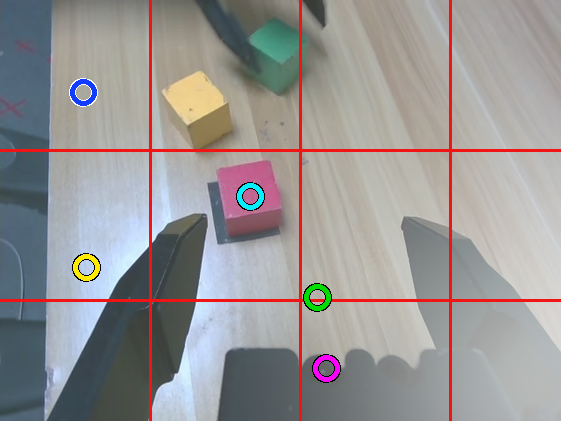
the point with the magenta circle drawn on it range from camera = 6.2 cm.
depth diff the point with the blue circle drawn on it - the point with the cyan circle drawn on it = 7.2 cm.
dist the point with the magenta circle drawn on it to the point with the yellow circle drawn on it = 24.6 cm.
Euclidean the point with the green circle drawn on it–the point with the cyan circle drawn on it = 9.1 cm.
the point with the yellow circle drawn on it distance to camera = 25.6 cm.
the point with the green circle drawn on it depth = 25.7 cm.
